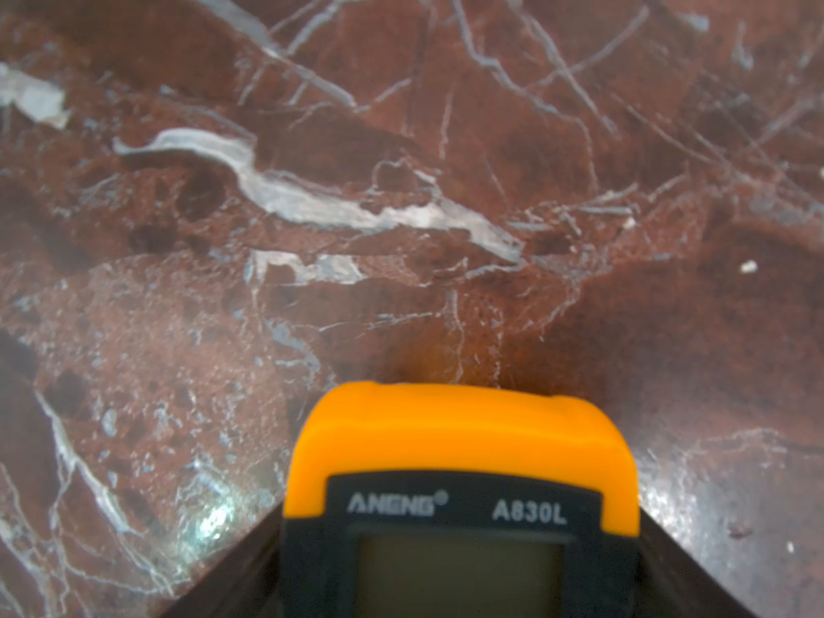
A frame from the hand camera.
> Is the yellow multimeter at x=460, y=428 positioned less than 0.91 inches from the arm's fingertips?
No.
